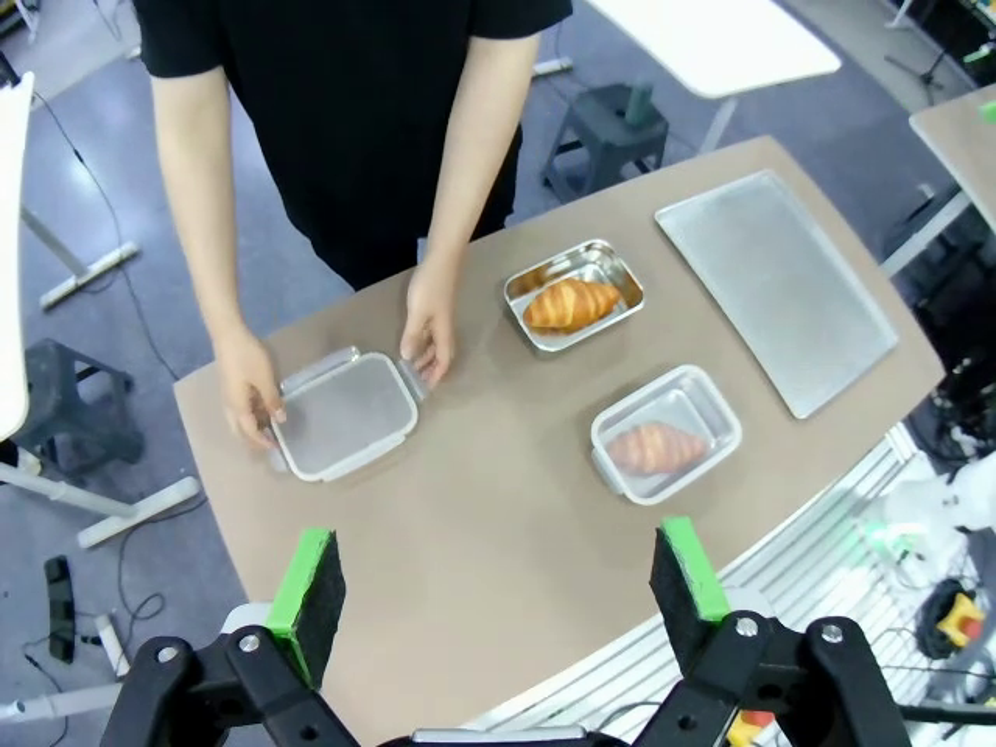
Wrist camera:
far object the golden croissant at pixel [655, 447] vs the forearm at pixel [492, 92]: the golden croissant
